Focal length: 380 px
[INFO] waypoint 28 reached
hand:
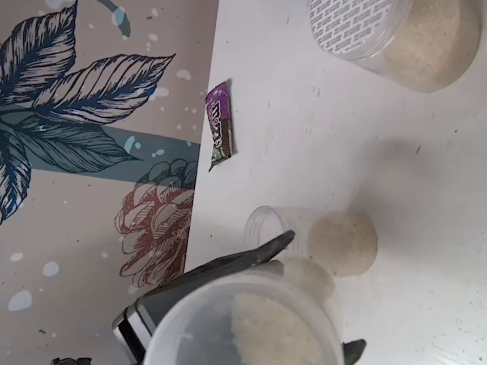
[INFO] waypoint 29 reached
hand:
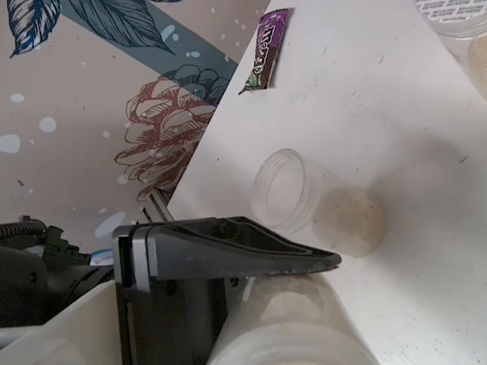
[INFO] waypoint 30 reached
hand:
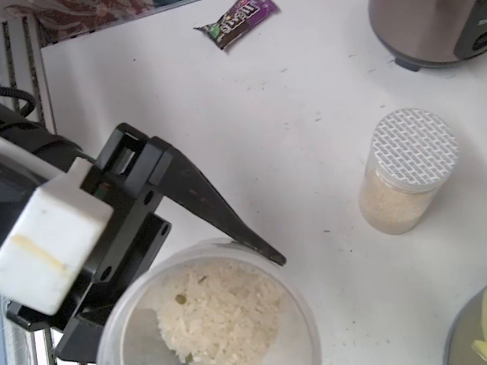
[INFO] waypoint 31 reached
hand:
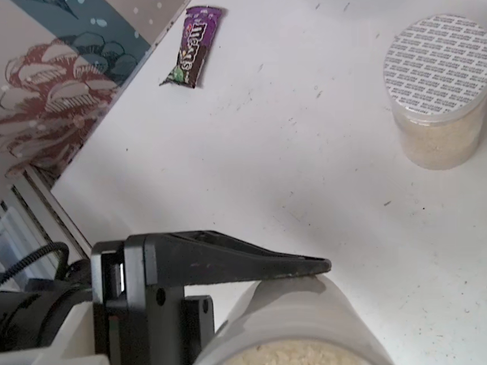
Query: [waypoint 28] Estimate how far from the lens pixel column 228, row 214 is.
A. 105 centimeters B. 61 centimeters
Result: B. 61 centimeters
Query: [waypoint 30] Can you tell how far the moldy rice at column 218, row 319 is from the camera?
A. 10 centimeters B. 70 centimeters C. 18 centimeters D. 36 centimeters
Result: C. 18 centimeters
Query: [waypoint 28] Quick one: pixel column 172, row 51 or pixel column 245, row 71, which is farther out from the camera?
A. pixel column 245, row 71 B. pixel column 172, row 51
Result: B. pixel column 172, row 51
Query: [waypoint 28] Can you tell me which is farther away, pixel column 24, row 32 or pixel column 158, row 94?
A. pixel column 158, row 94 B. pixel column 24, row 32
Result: A. pixel column 158, row 94
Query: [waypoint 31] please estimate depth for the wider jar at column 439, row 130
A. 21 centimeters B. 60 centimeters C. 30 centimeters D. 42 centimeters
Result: C. 30 centimeters
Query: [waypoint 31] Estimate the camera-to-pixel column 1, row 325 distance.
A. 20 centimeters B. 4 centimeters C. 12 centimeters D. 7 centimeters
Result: A. 20 centimeters
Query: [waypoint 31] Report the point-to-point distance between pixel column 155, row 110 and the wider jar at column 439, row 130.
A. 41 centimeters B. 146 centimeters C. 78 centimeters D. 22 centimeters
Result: A. 41 centimeters
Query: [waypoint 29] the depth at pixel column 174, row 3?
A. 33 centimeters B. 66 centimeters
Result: B. 66 centimeters
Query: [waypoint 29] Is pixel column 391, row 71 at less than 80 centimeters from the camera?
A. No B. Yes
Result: B. Yes
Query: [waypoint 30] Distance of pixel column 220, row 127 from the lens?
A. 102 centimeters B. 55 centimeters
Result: B. 55 centimeters
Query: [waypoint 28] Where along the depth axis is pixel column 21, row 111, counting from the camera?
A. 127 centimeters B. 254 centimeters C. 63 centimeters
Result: C. 63 centimeters
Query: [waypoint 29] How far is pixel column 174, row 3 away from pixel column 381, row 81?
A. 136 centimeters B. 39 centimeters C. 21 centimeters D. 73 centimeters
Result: B. 39 centimeters
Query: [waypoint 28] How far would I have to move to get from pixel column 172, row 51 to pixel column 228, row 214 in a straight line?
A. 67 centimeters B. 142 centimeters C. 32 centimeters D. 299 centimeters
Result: C. 32 centimeters
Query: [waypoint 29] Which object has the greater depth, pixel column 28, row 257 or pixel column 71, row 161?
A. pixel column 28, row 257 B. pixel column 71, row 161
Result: B. pixel column 71, row 161
